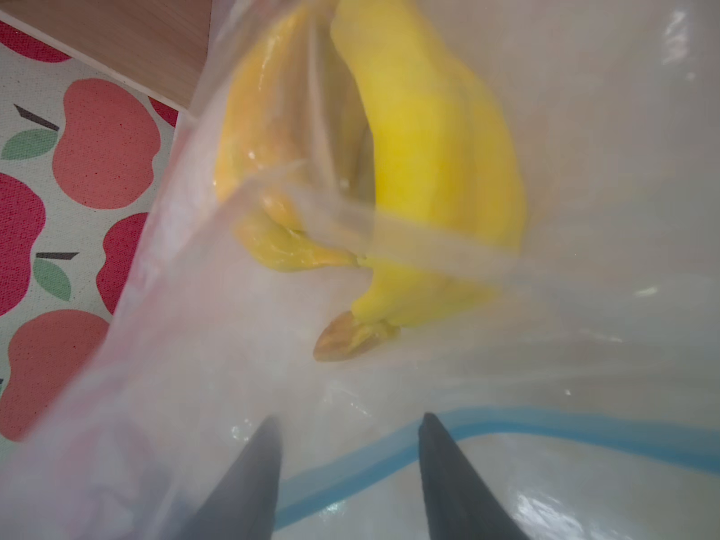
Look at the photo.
1. Estimate how far from the lens pixel (261, 517) is.
[A] 1.5 inches
[B] 3.1 inches
[C] 6.6 inches
B
2. Pick the nearer of pixel (91, 121) and pixel (286, 441).
[A] pixel (286, 441)
[B] pixel (91, 121)
A
3. Which is further off, pixel (488, 433) or pixel (30, 427)?
[A] pixel (30, 427)
[B] pixel (488, 433)
A
4. What's the length of the vector from pixel (261, 517) to pixel (488, 433)?
[A] 3.2 inches
[B] 1.4 inches
[C] 4.8 inches
[D] 2.2 inches
C
5. Compute the norm of the vector from pixel (592, 112) to pixel (91, 121).
[A] 119.2 inches
[B] 41.6 inches
[C] 24.6 inches
[D] 70.5 inches
C
6. Is distance camera to pixel (592, 112) smaller than 9 inches?
[A] Yes
[B] No
A
7. Tell me if pixel (535, 18) is nearer to the camera than 20 inches.
[A] No
[B] Yes
B
8. what's the real distance pixel (286, 441) to pixel (535, 18)
[A] 12.2 inches
[B] 18.5 inches
[C] 42.8 inches
[D] 28.2 inches
A
